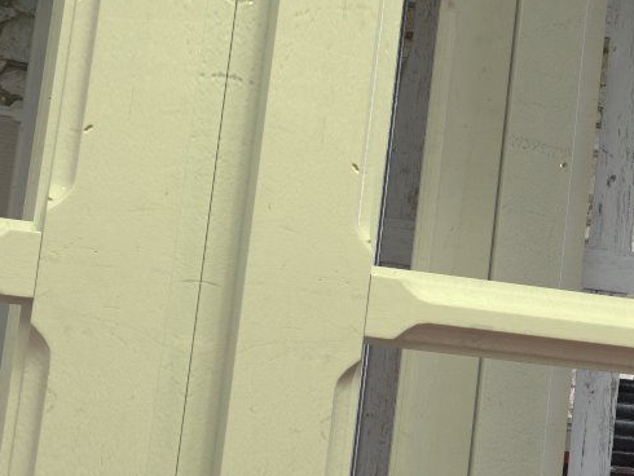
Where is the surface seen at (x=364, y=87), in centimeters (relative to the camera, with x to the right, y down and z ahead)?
(2, -8, 59)

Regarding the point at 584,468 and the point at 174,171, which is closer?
the point at 174,171

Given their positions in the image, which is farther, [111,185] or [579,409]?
[579,409]

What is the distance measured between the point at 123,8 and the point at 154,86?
4cm

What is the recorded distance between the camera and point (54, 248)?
55 centimetres

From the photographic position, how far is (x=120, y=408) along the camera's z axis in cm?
56

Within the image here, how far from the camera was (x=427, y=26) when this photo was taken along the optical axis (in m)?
3.13

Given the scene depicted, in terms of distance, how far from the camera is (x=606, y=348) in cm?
62

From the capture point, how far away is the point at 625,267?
3.26 m

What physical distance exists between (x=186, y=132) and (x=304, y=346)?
0.40 ft

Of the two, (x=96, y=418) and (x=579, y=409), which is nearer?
(x=96, y=418)

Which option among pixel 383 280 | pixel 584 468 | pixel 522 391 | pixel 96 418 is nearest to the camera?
pixel 96 418

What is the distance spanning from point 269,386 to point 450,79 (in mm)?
1000

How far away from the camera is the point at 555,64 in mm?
1539

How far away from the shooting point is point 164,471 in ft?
1.92

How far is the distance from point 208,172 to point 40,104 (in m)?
0.86

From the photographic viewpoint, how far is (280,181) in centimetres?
58

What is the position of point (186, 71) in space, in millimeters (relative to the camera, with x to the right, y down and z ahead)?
(-65, -83, 566)

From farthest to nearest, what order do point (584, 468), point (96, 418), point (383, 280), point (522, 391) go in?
point (584, 468), point (522, 391), point (383, 280), point (96, 418)

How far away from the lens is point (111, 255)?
555mm

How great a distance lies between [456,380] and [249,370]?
3.17 ft

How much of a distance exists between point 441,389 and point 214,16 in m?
0.98

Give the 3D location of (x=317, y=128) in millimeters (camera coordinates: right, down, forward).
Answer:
(0, -56, 582)
